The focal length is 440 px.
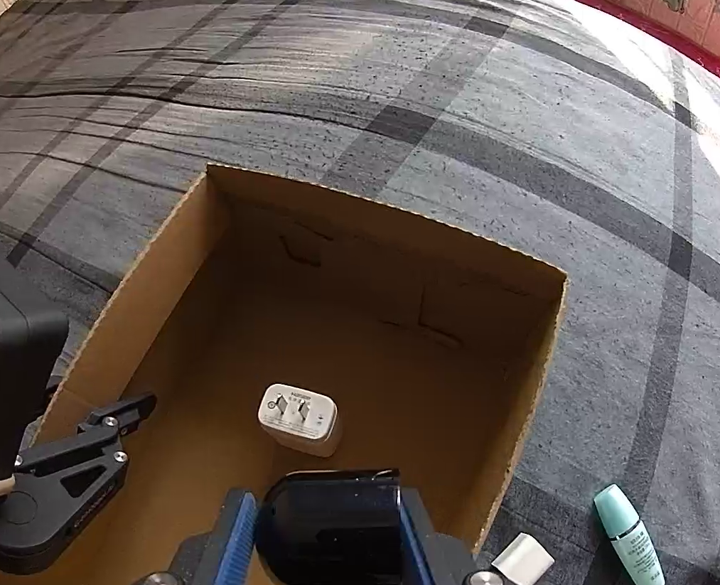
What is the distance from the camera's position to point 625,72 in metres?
0.506

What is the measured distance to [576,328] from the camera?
311mm

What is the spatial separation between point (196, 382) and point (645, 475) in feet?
1.110

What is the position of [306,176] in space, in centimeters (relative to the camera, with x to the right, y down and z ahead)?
(-4.7, -10.8, 39.5)

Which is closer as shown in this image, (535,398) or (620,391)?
(535,398)

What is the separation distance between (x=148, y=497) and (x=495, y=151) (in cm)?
42.8

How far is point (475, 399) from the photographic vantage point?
0.927ft

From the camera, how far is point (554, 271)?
7.83 inches

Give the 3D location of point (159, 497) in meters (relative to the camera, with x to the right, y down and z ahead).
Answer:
(-0.138, 0.136, 0.253)

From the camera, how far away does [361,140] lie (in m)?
0.418

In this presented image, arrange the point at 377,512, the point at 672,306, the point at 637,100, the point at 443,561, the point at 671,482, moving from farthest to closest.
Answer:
the point at 637,100 > the point at 672,306 > the point at 671,482 > the point at 377,512 > the point at 443,561

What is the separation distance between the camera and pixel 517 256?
0.674ft

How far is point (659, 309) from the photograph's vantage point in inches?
12.61

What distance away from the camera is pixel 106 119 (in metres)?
0.487

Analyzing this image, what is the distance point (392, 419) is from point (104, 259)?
0.975ft

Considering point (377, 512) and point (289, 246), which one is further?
point (289, 246)

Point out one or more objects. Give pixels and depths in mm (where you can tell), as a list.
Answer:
- teal bottle (629, 539): 213 mm
- bed (332, 72): 491 mm
- glossy black case (332, 527): 96 mm
- white plug adapter (298, 419): 230 mm
- open cardboard box (524, 392)

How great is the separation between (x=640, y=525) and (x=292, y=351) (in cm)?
27.4
